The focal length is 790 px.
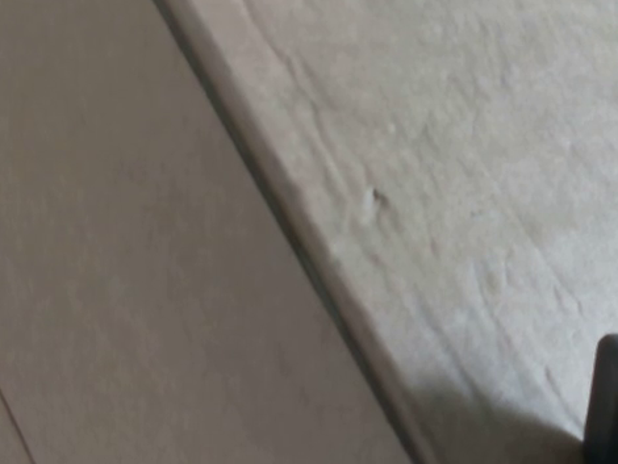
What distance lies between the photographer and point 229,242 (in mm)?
131

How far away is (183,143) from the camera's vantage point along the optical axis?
0.439 ft

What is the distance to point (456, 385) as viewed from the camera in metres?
0.120

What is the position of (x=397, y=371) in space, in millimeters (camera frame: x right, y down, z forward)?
(13, 20, 116)

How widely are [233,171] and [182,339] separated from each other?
42 mm

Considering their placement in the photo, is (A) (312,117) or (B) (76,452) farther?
(B) (76,452)

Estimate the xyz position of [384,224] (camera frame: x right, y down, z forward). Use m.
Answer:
(0.012, -0.001, 0.129)

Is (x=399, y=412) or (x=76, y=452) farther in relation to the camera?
(x=76, y=452)

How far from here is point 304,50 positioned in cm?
13.9

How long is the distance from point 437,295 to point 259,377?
1.32 inches

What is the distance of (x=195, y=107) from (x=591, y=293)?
0.083 m

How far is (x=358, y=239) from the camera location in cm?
12.4

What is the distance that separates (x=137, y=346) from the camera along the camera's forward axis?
16.7 centimetres

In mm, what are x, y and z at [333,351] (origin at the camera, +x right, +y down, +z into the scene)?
(4, 18, 119)

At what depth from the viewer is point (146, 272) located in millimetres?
157

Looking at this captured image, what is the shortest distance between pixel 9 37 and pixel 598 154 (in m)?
0.130

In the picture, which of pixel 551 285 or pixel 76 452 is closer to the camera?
pixel 551 285

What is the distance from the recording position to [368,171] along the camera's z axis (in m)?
0.133

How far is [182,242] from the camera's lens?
0.143 meters

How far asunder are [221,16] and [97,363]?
0.089 meters

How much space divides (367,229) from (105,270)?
0.068m
